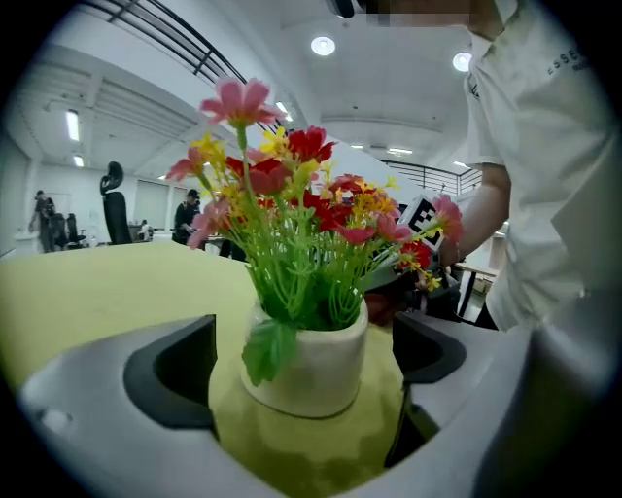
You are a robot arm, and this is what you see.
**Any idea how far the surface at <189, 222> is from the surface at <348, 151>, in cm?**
I get 395.9cm.

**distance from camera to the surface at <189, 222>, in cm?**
211.8cm from the camera.

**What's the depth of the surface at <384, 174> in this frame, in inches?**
Approximately 128.0in.

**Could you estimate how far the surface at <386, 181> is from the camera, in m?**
It's 3.248m away.

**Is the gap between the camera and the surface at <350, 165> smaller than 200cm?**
No.

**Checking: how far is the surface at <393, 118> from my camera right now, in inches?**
Estimated at 170.3in.

